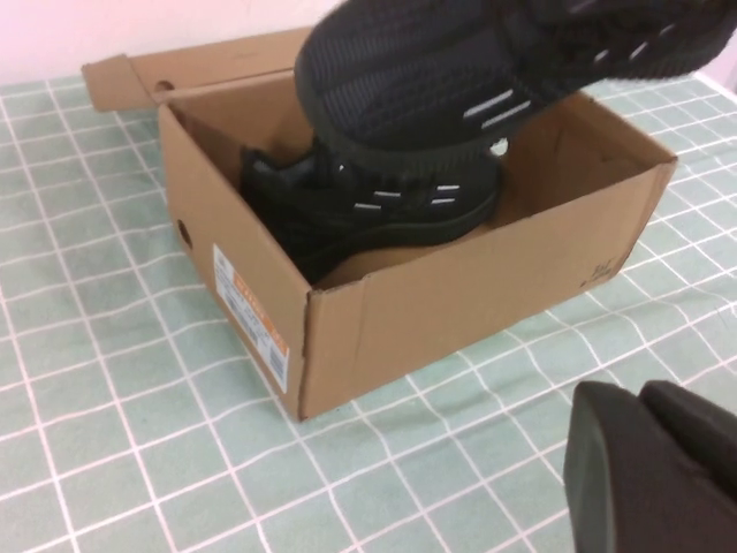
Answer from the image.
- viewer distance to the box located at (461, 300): 18.3 inches
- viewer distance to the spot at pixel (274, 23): 31.4 inches
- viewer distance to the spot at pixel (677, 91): 33.3 inches
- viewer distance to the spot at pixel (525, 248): 18.4 inches
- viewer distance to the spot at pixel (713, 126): 31.4 inches
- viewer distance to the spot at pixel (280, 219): 19.5 inches
